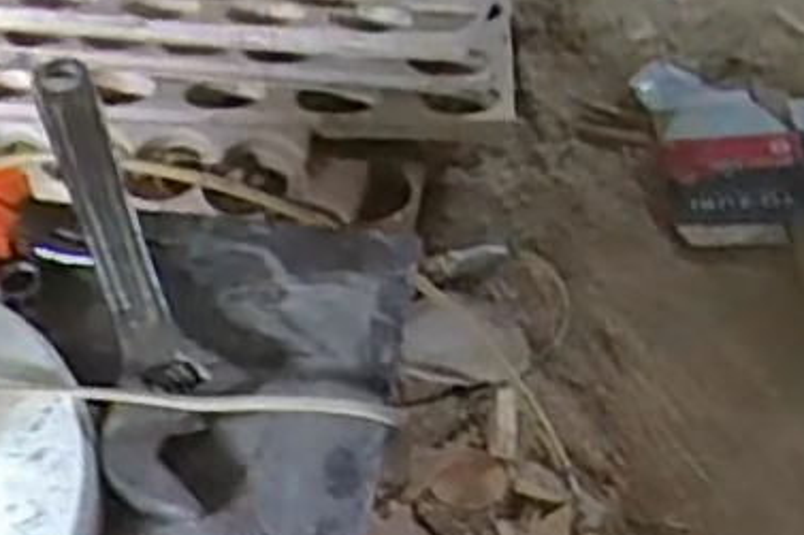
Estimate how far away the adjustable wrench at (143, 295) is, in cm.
49.7
